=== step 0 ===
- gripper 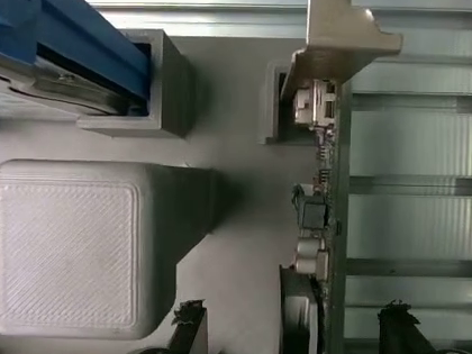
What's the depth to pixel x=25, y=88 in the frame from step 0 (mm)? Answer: Pixel x=25, y=88 in the frame from step 0 sits about 119 mm away.
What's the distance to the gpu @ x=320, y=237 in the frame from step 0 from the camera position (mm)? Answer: Looks like 133 mm.
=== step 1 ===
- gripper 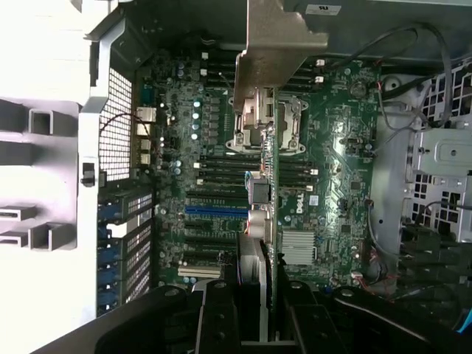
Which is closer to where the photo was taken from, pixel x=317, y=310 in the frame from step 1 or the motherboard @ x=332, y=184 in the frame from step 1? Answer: That would be pixel x=317, y=310 in the frame from step 1.
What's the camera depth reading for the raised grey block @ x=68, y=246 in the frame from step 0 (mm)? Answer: Maybe 70 mm.
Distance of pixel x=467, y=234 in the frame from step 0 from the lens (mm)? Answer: About 203 mm.
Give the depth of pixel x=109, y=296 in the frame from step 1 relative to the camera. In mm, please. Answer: Depth: 273 mm.
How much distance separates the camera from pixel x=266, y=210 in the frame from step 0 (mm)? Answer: Close to 208 mm.
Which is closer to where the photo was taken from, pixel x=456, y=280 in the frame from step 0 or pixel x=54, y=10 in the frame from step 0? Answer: Pixel x=54, y=10 in the frame from step 0, I think.
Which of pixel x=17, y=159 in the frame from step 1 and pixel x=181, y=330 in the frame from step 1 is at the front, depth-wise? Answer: Pretty sure it's pixel x=181, y=330 in the frame from step 1.
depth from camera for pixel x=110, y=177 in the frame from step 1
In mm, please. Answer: 295 mm from the camera.
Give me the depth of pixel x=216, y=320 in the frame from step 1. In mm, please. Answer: About 84 mm from the camera.
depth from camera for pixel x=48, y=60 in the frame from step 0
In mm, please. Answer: It's roughly 105 mm from the lens.
